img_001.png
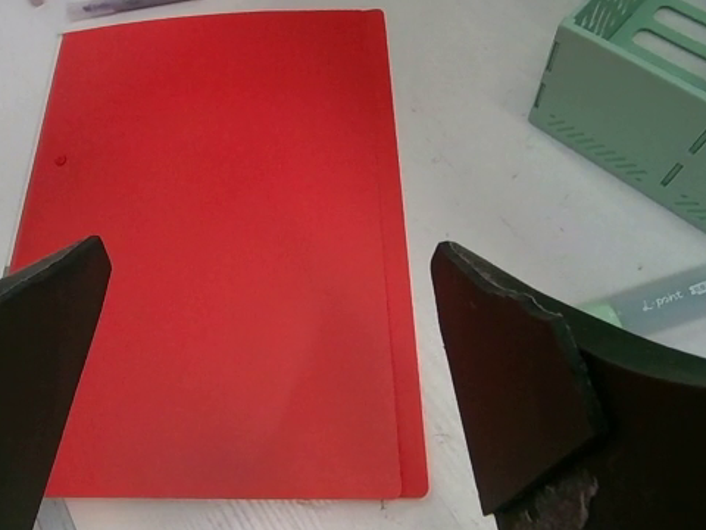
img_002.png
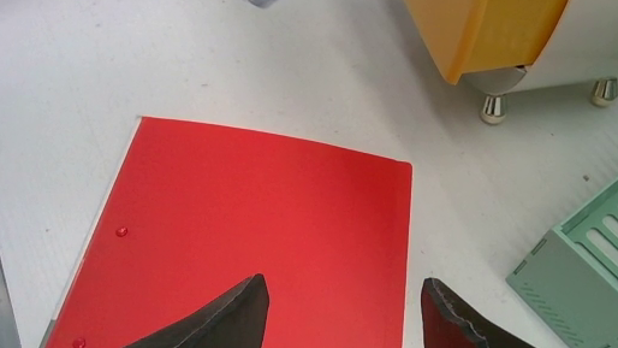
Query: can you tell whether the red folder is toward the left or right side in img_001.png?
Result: Left
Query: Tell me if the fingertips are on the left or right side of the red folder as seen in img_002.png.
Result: Right
